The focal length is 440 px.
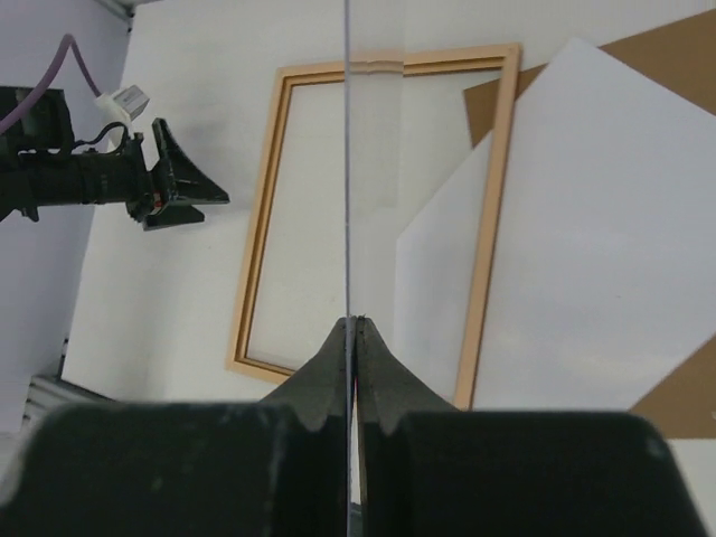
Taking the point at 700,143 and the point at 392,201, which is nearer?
the point at 700,143

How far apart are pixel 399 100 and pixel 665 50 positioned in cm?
28.4

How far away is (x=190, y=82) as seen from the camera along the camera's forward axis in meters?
0.727

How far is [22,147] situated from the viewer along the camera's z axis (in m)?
0.431

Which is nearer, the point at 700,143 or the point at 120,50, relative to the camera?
the point at 700,143

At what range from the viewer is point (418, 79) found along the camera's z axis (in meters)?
0.551

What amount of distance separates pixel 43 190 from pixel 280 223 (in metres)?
0.275

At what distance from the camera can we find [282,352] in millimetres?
591

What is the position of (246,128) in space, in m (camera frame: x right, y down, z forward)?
(-0.171, -0.223, 0.662)

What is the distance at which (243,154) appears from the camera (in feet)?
2.157

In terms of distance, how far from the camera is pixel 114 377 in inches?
28.40

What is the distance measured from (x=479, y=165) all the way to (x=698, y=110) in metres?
0.211

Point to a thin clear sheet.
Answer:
(348, 168)

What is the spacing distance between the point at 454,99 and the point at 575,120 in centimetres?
14.0

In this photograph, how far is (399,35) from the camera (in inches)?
22.42

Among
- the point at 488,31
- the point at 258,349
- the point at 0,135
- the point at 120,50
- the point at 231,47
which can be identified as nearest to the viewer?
the point at 0,135

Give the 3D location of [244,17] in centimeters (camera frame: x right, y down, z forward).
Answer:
(-18.4, -41.2, 69.2)

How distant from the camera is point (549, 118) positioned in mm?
478
